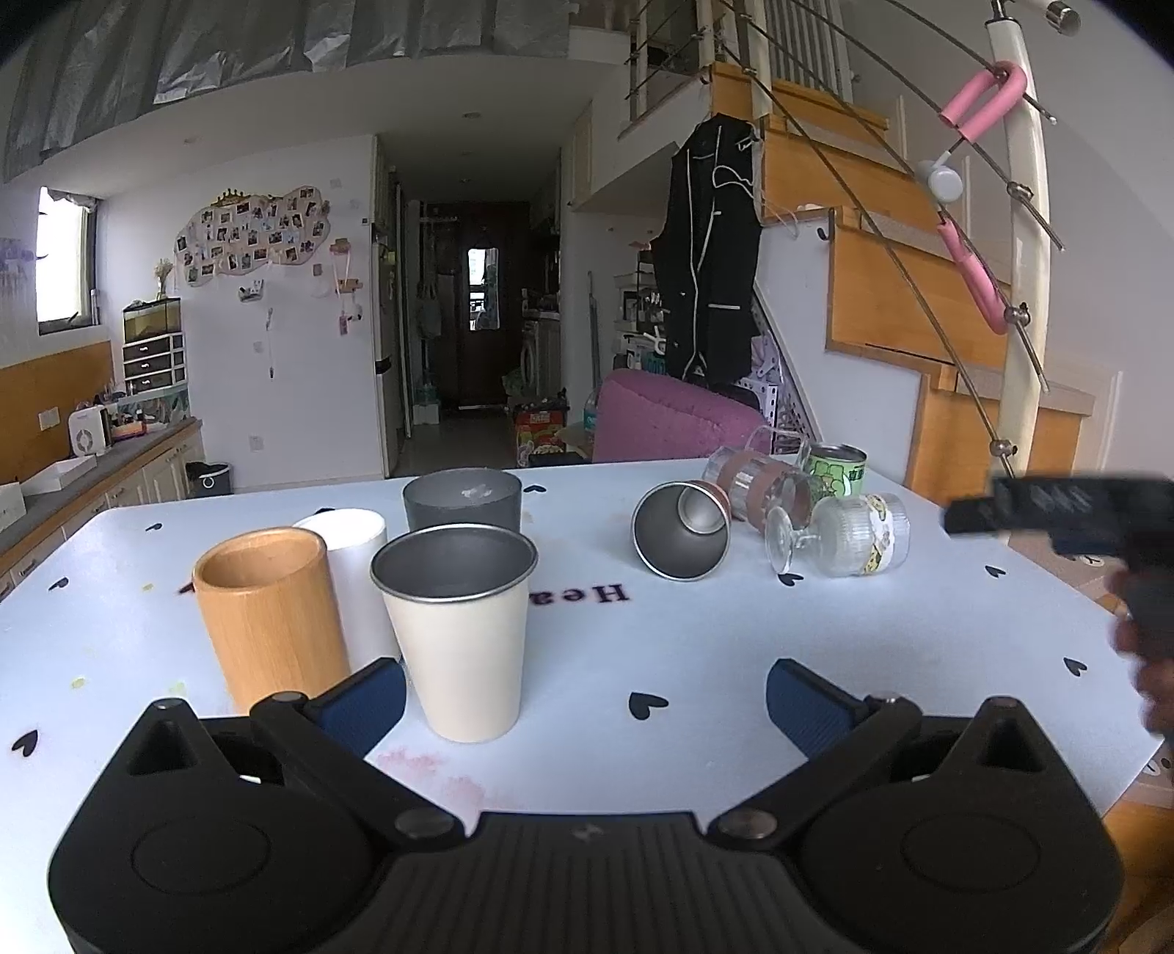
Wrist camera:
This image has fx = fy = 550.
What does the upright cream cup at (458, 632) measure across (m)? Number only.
0.07

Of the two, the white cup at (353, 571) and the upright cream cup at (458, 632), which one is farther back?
white cup

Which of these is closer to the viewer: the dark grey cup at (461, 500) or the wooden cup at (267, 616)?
wooden cup

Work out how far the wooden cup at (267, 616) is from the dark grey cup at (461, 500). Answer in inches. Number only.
6

